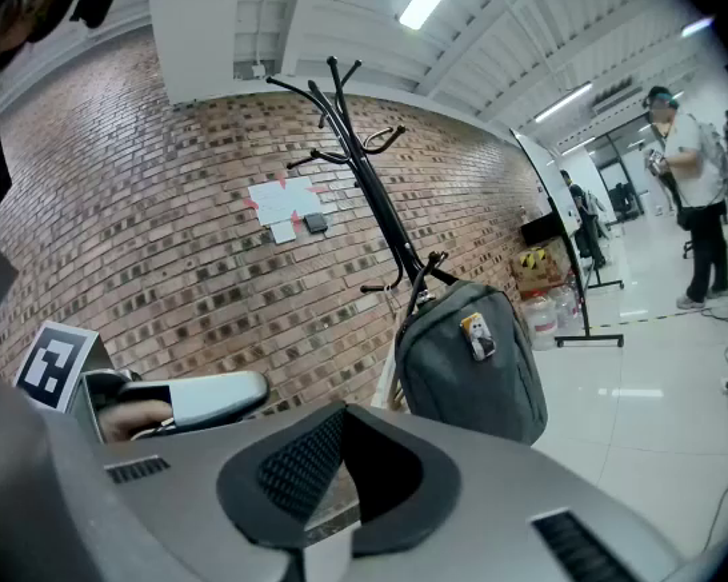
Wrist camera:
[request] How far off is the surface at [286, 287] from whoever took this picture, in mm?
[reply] Somewhere near 749 millimetres.
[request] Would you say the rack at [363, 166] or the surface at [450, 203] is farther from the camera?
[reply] I think the surface at [450, 203].
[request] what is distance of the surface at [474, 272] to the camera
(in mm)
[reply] The surface at [474, 272] sits about 1229 millimetres away.
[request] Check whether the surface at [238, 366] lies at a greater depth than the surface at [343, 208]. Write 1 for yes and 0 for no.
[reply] 0
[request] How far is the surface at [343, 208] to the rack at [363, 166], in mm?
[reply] roughly 491 millimetres
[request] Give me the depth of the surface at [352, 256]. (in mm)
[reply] It's about 890 millimetres away.
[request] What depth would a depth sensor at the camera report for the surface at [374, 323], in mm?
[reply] About 877 millimetres from the camera.
